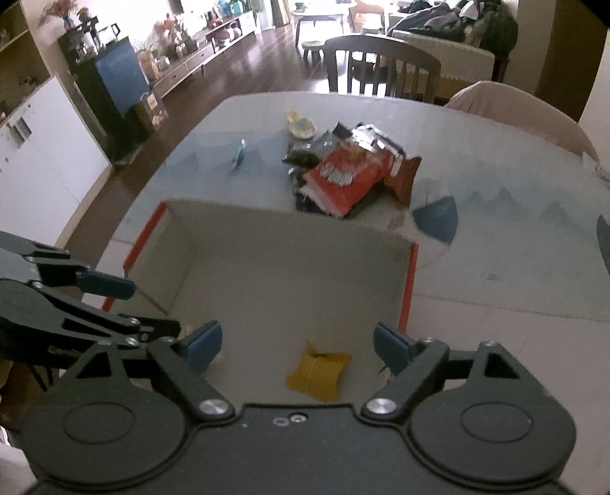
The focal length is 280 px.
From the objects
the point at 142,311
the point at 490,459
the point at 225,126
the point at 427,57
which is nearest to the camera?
the point at 490,459

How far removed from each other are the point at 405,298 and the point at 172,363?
18.6 centimetres

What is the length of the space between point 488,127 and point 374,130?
0.29 meters

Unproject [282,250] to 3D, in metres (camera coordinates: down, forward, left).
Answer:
(-0.013, 0.328, 0.021)

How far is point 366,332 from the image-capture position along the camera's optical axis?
306 millimetres

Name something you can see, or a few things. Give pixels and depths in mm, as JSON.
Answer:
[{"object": "box", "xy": [286, 232], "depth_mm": 297}, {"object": "red bag", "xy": [345, 179], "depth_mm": 368}, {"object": "yellow packet", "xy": [318, 375], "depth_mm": 274}]

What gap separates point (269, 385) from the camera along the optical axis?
29.1 centimetres

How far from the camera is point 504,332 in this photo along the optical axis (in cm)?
28.2

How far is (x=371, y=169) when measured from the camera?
353mm

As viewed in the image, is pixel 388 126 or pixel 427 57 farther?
pixel 427 57

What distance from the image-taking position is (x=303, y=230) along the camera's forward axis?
285mm

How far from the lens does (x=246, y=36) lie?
3243mm

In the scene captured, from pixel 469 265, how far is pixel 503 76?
6.746ft

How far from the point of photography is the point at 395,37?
1335 mm

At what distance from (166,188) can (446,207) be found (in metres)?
0.48

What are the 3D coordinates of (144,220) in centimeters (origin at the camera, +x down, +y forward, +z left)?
(-7.2, 43.9, 27.4)

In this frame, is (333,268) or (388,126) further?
(388,126)

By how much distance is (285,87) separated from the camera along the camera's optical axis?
216.9 cm
